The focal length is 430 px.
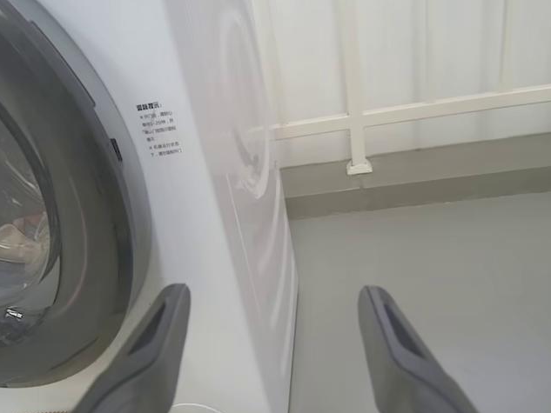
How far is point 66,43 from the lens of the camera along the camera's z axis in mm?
328

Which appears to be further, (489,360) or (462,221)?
(462,221)

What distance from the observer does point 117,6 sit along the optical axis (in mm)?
320

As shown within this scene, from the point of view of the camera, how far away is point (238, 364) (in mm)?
469

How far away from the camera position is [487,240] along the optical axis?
926 millimetres

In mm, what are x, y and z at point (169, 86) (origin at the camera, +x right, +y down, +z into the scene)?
(-88, -97, 343)

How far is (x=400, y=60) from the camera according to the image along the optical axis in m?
1.085

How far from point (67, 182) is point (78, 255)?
0.071 meters

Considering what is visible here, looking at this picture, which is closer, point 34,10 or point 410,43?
point 34,10

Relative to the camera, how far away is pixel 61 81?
30.8 cm

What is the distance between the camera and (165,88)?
0.344m

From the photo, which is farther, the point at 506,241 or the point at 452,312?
the point at 506,241

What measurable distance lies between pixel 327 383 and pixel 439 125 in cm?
81.7

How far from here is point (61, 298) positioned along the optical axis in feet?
1.321

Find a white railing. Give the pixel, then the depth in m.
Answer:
(488,98), 1.076 m

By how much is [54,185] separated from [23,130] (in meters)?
0.050

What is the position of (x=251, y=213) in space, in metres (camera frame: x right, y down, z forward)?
(-0.032, 0.008, 0.498)

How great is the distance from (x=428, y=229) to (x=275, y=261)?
0.528m
